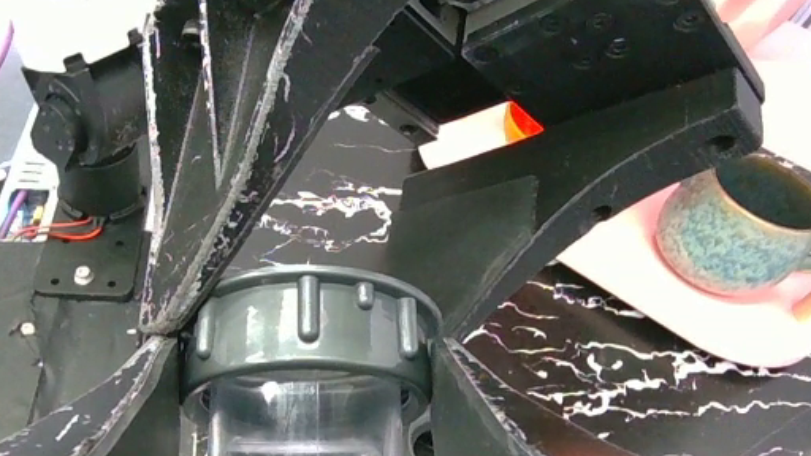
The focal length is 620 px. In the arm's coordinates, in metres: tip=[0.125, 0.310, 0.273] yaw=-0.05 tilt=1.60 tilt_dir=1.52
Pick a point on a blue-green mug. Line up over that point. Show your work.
Blue-green mug: at (738, 225)
Where the gripper would land: (314, 348)
Gap right in the picture ≈ 0.339 m
Gap up in the picture ≈ 0.241 m
Picture right, in the arm's axes = (cos(yaw), sin(yaw)) = (cos(-0.05), sin(-0.05)) = (0.999, -0.050)
Picture up, in the arm's axes = (-sin(yaw), cos(yaw)) = (0.050, 0.999)
Move = gap right · picture right + gap up · picture up = 0.339 · (0.999, -0.050) + 0.241 · (0.050, 0.999) = (0.351, 0.224) m
Target = tip + move = (0.125, 0.310) + (0.351, 0.224) = (0.476, 0.534) m
Length of the move = √(0.351² + 0.224²) = 0.416 m
Lined up before moving (within 0.02 m)? 0.416 ≥ 0.02, so no
